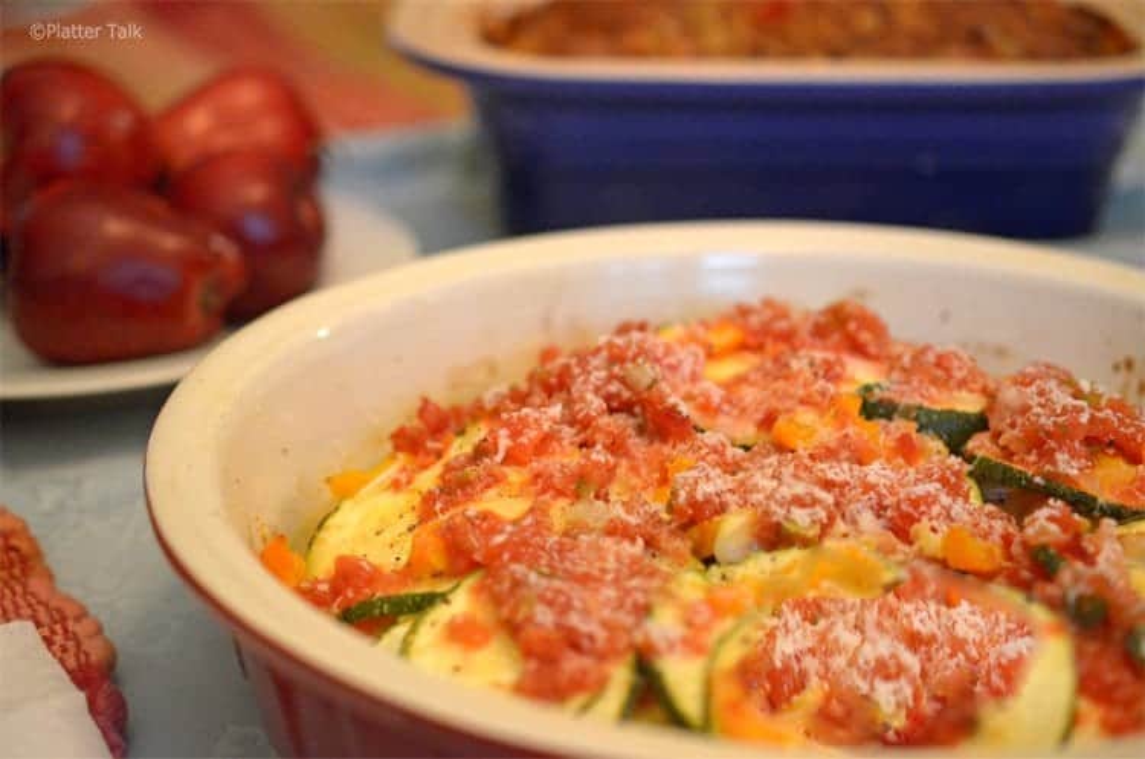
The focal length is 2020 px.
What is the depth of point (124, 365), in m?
0.476
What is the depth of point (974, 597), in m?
0.353
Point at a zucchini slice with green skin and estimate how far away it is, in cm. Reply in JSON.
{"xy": [993, 718], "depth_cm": 33.1}
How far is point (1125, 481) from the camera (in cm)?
38.9
